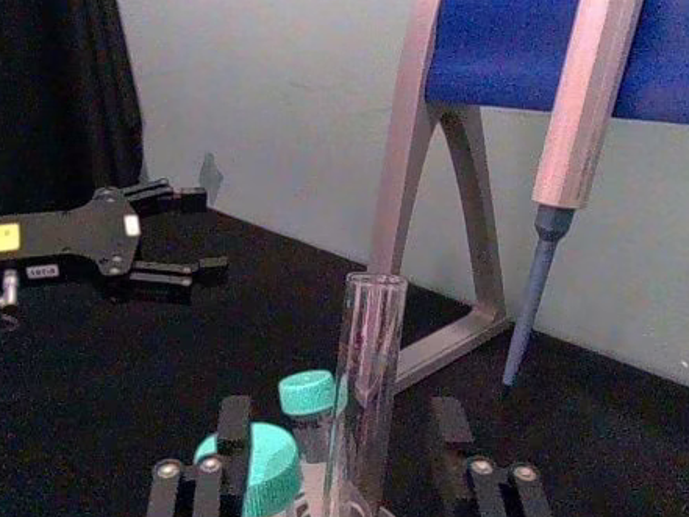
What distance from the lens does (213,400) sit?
441mm

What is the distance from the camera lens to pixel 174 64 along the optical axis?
843mm

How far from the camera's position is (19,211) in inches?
36.67

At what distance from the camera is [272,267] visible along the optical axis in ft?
2.184

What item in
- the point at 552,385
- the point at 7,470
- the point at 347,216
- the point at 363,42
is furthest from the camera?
the point at 347,216

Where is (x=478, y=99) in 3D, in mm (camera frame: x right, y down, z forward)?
(78, -93, 357)

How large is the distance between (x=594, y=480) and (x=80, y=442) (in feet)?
1.036

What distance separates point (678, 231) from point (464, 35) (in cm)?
19.8

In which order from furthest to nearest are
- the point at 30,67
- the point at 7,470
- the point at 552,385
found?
1. the point at 30,67
2. the point at 552,385
3. the point at 7,470

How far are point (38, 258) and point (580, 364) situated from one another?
1.257ft

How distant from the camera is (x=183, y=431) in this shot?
407 millimetres

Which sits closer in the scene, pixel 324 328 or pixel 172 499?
pixel 172 499

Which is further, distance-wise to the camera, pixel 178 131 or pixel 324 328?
pixel 178 131

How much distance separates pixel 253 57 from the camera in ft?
2.321

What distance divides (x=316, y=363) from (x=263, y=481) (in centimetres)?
29.6

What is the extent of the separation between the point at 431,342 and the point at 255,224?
392 mm

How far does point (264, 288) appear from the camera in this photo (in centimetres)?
61.8

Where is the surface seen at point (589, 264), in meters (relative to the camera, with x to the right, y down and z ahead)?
(0.184, 0.004, 0.473)

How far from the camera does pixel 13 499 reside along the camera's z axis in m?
0.352

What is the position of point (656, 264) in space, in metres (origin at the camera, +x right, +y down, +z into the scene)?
(0.217, 0.004, 0.437)

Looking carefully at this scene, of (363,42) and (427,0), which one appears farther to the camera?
(363,42)

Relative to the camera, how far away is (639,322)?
1.504 ft

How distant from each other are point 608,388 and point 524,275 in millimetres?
114
